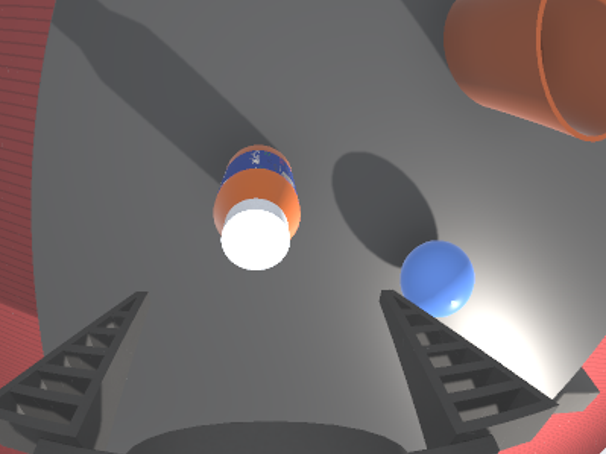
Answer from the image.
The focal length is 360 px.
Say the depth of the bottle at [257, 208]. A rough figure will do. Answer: About 15 cm.
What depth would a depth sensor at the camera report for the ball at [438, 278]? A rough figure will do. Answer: About 23 cm.
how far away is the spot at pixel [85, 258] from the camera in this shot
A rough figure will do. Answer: About 25 cm.
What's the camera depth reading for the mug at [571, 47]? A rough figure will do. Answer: About 18 cm.
